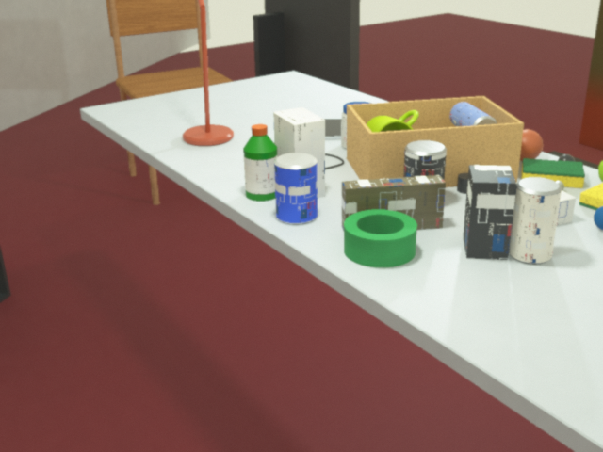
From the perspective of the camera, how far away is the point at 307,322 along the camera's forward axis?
2.250 m

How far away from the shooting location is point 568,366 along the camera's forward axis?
89.7 cm

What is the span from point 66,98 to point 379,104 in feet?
11.530

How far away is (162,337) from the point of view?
218.9cm

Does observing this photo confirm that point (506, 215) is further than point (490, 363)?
Yes

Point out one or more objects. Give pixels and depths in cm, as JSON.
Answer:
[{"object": "bottle", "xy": [259, 165], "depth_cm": 134.9}, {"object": "sponge", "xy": [555, 171], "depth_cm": 141.2}]

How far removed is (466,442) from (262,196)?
0.835 metres

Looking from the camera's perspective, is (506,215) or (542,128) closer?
(506,215)

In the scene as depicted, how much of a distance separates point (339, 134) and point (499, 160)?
1.395ft

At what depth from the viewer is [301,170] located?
4.060ft

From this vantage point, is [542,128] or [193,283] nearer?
[193,283]

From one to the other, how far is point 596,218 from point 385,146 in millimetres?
390

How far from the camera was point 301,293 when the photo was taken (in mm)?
2410

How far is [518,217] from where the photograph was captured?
1.118 meters

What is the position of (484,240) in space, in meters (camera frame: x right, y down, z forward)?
(0.285, 0.023, 1.141)

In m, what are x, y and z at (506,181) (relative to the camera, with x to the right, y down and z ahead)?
(0.308, -0.067, 1.103)

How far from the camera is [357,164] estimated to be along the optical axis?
58.25 inches

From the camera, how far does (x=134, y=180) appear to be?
11.029ft
